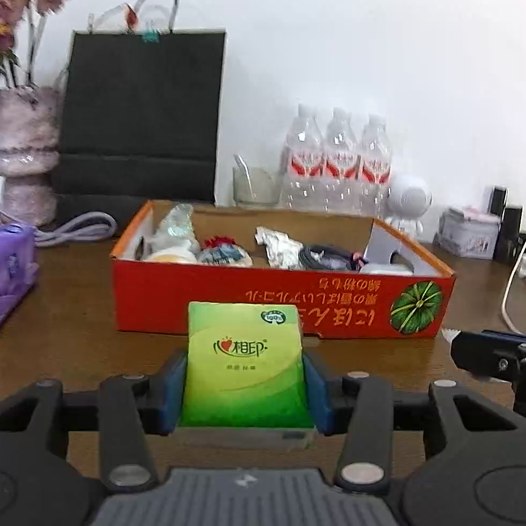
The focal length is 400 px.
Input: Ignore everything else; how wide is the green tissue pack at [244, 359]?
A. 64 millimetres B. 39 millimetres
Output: B
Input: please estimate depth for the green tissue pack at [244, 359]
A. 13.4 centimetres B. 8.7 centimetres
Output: A
